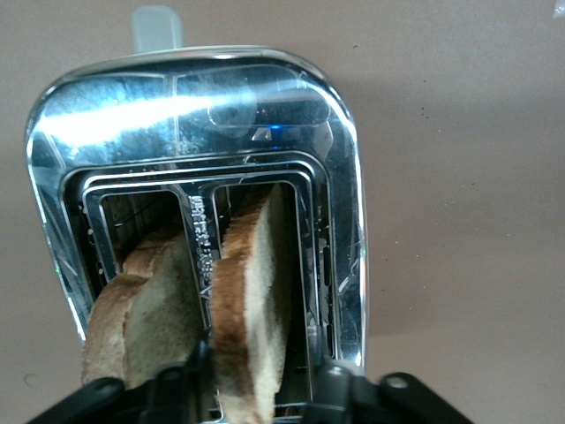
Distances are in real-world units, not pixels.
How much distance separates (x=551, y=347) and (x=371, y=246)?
25.6cm

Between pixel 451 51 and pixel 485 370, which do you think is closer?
pixel 451 51

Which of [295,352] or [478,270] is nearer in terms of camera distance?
[295,352]

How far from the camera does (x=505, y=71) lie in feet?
0.981

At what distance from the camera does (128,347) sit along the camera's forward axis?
137 mm

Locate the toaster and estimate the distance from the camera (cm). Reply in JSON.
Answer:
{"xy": [194, 115], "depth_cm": 13.7}

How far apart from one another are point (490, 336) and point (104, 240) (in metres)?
0.418

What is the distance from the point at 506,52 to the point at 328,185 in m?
0.260

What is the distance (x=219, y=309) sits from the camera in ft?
0.439

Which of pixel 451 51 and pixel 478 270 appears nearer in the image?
pixel 451 51

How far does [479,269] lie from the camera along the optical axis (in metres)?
0.364

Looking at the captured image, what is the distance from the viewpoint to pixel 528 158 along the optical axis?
1.063 feet

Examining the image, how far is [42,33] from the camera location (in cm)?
29.2

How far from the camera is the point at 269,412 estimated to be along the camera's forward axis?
159 mm

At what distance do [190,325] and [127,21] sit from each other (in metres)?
0.262

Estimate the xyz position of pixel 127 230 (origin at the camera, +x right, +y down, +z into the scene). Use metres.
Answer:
(-0.078, 0.007, 0.169)

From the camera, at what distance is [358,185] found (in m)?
0.151

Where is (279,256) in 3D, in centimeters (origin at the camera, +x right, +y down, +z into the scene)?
(-0.3, 2.2, 18.0)
